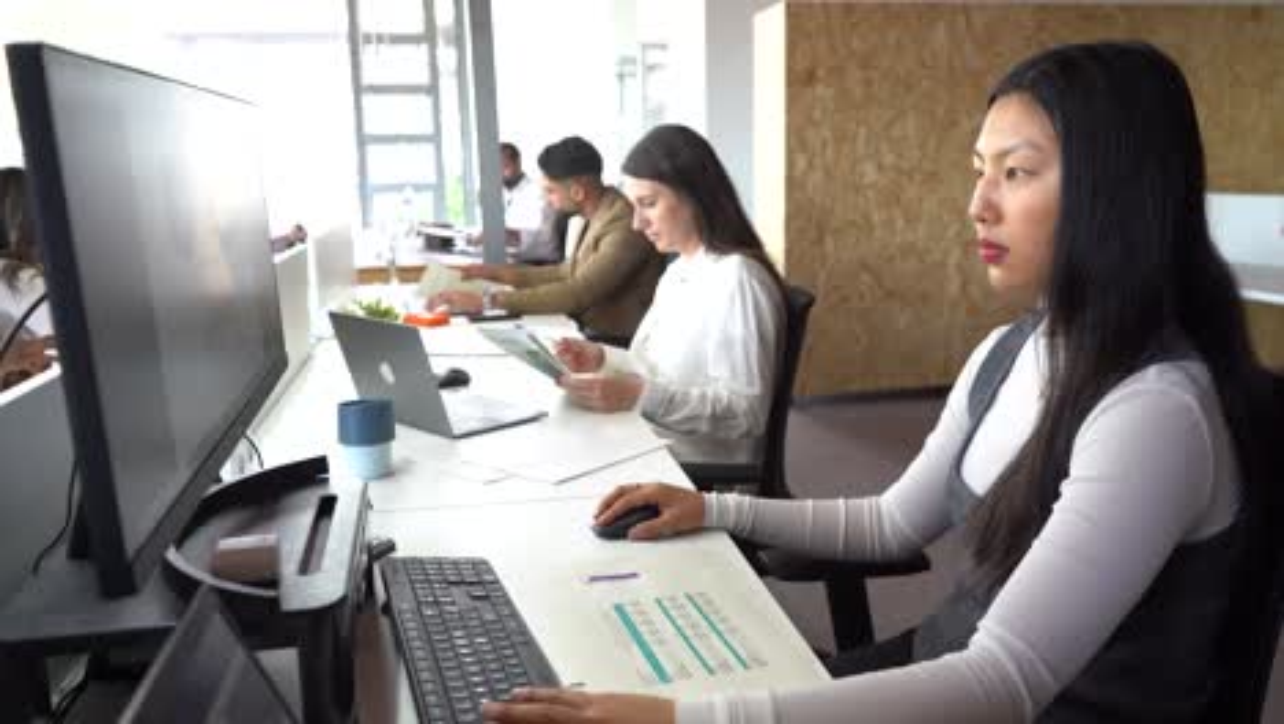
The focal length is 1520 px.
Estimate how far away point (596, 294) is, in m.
4.172
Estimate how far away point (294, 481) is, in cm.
199.4
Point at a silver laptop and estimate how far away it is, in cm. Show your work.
Location: (415, 379)
Endpoints: (330, 322), (511, 426)
Size in pixels = √((511 − 330)² + (426 − 322)²) = 209 px
True size ≈ 35.9 cm
Depth = focal length × true size ÷ size in pixels = 1520 × 35.9 ÷ 209 = 261.1 cm
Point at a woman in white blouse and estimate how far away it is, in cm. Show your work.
Location: (692, 308)
Endpoints: (690, 130), (706, 456)
Size in pixels = √((706 − 690)² + (456 − 130)²) = 326 px
True size ≈ 64.4 cm
Depth = focal length × true size ÷ size in pixels = 1520 × 64.4 ÷ 326 = 300.3 cm
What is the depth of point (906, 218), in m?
5.389
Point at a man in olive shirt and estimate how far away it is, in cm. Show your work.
Location: (588, 267)
Endpoints: (539, 314), (618, 193)
Size in pixels = √((618 − 539)² + (314 − 193)²) = 145 px
True size ≈ 40.4 cm
Depth = focal length × true size ÷ size in pixels = 1520 × 40.4 ÷ 145 = 423.5 cm
